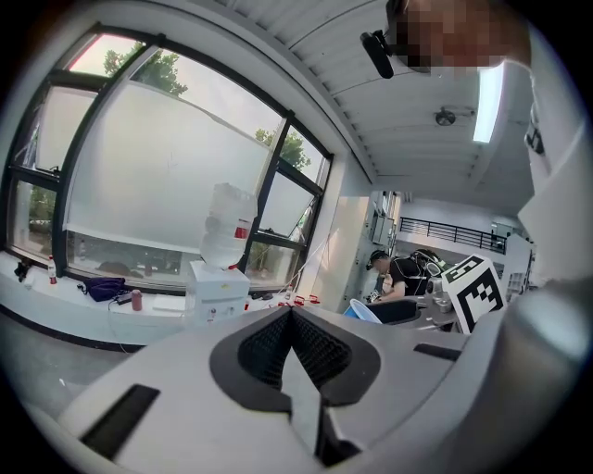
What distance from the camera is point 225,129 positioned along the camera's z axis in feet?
3.29

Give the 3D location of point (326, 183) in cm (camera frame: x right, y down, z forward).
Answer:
(47.1, -79.9, 198.7)

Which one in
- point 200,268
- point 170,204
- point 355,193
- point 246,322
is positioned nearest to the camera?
point 246,322

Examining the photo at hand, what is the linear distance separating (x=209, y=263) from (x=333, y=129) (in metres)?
2.00

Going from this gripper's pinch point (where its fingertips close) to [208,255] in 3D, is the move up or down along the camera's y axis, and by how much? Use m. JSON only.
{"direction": "down", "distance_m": 0.042}

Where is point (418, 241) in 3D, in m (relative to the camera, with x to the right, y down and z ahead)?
(6.463, 0.213, 5.948)

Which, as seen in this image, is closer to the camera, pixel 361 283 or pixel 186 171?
pixel 186 171

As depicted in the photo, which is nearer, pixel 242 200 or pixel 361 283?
pixel 242 200

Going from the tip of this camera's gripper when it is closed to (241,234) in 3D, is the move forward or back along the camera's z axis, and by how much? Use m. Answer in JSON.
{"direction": "forward", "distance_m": 0.593}

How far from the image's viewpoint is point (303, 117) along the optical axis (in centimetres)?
141.0

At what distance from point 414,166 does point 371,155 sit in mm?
819

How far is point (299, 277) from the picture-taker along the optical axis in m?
1.94

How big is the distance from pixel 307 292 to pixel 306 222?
97.3cm

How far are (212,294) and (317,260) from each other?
140.2cm

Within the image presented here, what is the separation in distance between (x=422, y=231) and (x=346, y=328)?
8849 mm

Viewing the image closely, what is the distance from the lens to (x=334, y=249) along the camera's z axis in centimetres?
169.4

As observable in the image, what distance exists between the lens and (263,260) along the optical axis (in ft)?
5.62

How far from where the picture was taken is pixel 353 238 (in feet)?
5.09

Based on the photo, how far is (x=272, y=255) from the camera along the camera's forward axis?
1.80 metres

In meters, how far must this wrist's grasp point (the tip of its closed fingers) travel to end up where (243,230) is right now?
0.67

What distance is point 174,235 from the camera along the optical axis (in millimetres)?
931

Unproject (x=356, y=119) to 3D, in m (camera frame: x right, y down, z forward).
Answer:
(0.837, -1.610, 1.491)

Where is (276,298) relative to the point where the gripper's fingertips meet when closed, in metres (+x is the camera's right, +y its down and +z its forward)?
(-0.226, 0.675, 1.457)

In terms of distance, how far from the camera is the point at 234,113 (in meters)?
1.01

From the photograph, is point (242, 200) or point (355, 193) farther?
point (355, 193)

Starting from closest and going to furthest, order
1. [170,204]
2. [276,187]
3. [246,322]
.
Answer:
[246,322], [170,204], [276,187]

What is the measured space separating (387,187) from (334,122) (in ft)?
5.98
